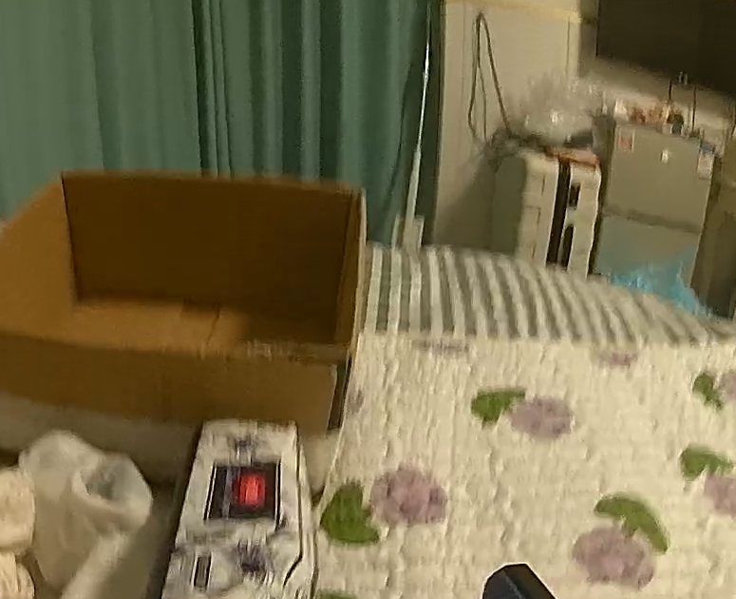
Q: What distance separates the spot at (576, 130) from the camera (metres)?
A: I'd say 1.76 metres.
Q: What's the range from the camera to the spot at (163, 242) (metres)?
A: It's 0.41 metres away.
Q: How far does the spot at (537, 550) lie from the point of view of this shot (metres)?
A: The camera is 0.28 metres from the spot at (537, 550).
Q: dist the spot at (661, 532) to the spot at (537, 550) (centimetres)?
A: Looks like 8 centimetres.
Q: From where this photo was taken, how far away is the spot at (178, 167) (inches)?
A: About 79 inches from the camera.
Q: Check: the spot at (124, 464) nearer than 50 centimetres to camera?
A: Yes.
